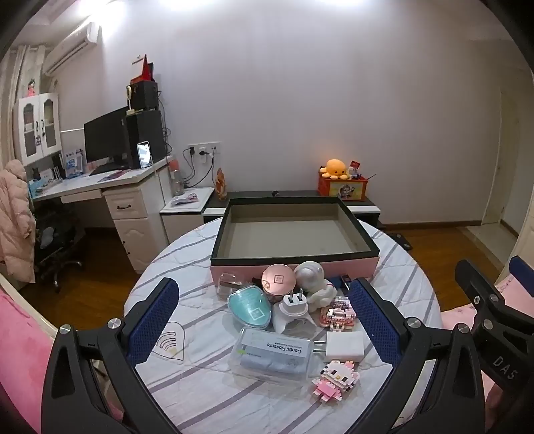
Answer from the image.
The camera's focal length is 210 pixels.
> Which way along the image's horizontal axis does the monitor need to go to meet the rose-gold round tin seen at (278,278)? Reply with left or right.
right
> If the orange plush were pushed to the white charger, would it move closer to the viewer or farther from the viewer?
closer
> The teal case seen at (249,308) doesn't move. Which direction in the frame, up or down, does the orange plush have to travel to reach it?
down
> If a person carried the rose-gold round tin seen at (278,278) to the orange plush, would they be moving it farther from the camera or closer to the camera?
farther
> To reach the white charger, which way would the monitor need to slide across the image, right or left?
right
